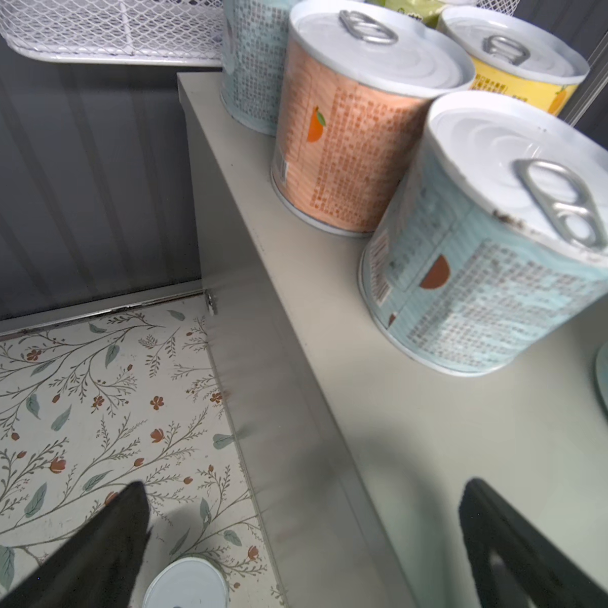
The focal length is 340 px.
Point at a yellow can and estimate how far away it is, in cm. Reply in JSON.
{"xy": [528, 66], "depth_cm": 15.7}
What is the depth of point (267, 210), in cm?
16.2
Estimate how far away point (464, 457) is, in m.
0.113
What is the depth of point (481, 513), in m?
0.085
